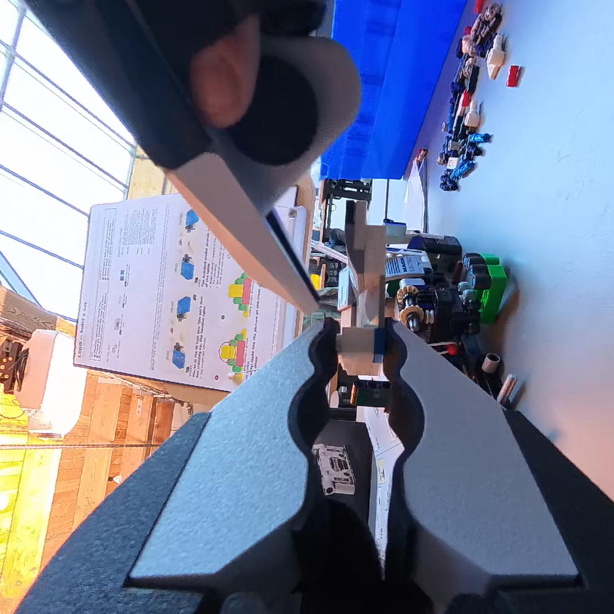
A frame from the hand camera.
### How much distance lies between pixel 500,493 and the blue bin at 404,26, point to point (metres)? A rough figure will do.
0.41

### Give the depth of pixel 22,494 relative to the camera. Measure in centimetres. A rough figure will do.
431

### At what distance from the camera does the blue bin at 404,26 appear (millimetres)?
387

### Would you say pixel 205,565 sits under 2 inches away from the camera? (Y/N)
N.

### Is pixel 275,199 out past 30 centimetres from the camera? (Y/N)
N.

